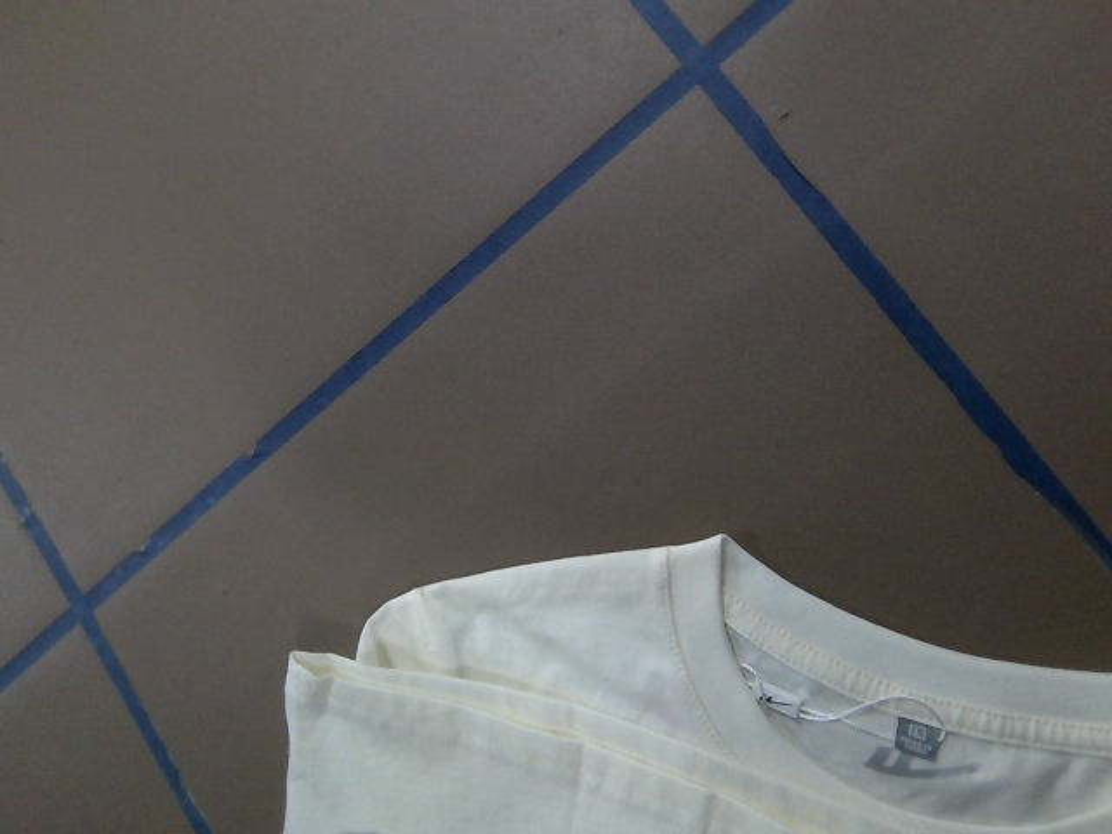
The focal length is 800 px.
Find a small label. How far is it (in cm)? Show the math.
Position in the image: (921, 739)
Opposite edges: (898, 733), (939, 745)
Apparent size = √((939 - 898)² + (745 - 733)²) = 43 px
Actual size ≈ 1.5 cm
Depth = focal length × actual size / apparent size = 800 × 1.5 / 43 = 27.9 cm
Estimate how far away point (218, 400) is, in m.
0.380
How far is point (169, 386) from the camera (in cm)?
38.9
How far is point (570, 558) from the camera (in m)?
0.325
